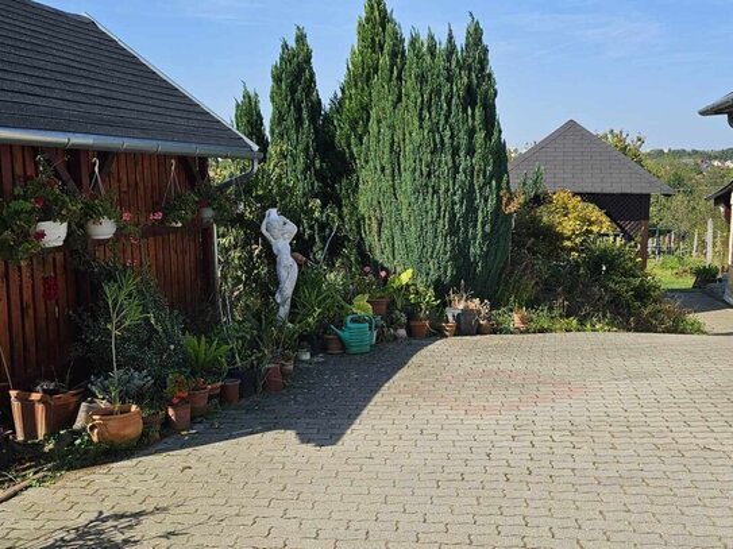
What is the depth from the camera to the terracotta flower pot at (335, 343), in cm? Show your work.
Edge pixels: (323, 344), (343, 344)
True span across the line of sight ≈ 26.6 cm
Span in the image = 343 − 323 = 20 px
Focal length ≈ 700 px
Distance from the camera = focal length × true span / span in the image = 700 × 26.6 / 20 = 931.0 cm
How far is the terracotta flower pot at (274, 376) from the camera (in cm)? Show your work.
Edge pixels: (273, 363), (273, 391)
True span across the line of sight ≈ 31.0 cm
Span in the image = 391 − 363 = 28 px
Distance from the camera = focal length × true span / span in the image = 700 × 31.0 / 28 = 775.0 cm
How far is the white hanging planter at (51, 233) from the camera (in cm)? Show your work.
Edge pixels: (35, 231), (67, 231)
True span across the line of sight ≈ 26.8 cm
Span in the image = 67 − 35 = 32 px
Distance from the camera = focal length × true span / span in the image = 700 × 26.8 / 32 = 586.2 cm
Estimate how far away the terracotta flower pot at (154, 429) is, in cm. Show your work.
Edge pixels: (153, 410), (153, 443)
True span across the line of sight ≈ 28.4 cm
Span in the image = 443 − 410 = 33 px
Distance from the camera = focal length × true span / span in the image = 700 × 28.4 / 33 = 602.4 cm
